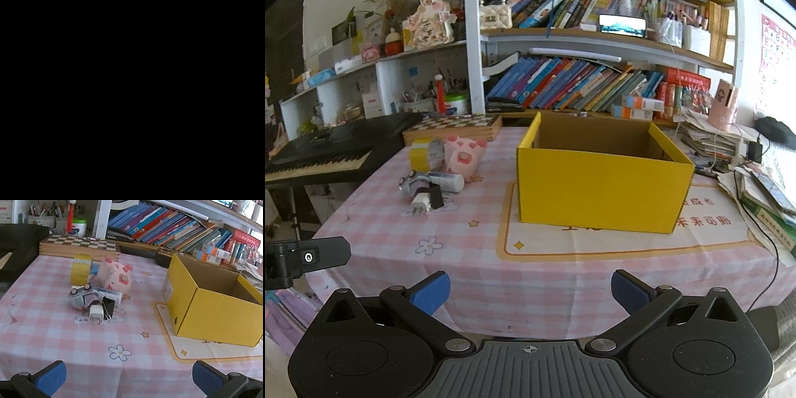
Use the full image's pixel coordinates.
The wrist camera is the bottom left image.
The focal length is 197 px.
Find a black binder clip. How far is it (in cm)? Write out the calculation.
Position in the image: (108, 306)
Opposite edges: (104, 320), (109, 298)
Size in pixels = √((109 - 104)² + (320 - 298)²) = 23 px
Real size ≈ 4.7 cm
Distance from the camera = focal length × real size / size in pixels = 197 × 4.7 / 23 = 40.3 cm
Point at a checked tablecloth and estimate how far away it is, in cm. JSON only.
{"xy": [51, 330], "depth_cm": 34.2}
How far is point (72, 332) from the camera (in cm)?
34.9
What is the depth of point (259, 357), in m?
0.407
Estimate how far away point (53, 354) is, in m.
0.299
